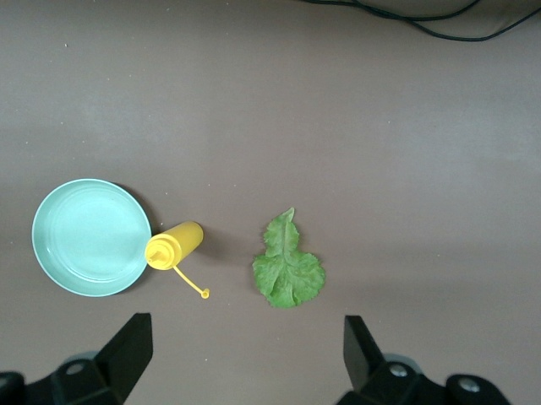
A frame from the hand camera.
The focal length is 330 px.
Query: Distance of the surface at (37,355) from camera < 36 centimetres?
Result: No
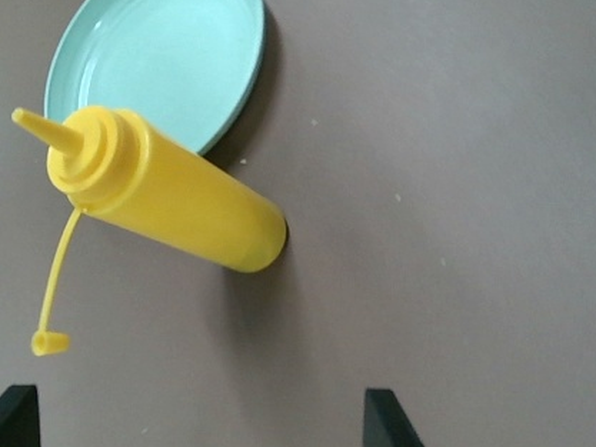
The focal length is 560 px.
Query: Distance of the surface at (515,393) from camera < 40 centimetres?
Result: Yes
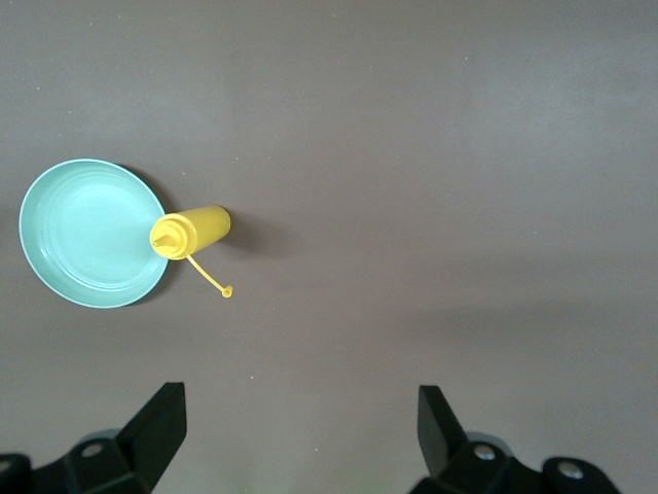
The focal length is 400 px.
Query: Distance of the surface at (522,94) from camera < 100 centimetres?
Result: Yes
